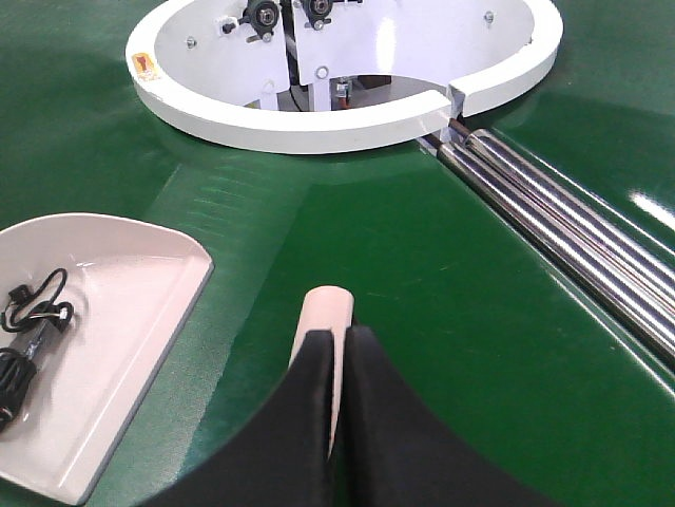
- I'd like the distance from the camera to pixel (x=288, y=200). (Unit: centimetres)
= 54.8
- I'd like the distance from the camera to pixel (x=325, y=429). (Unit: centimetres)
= 8.5
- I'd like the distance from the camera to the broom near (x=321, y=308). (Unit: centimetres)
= 37.2
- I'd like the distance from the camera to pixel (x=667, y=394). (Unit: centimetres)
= 37.3
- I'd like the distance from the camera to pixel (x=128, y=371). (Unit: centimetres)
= 40.6
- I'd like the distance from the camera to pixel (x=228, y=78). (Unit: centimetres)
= 97.3
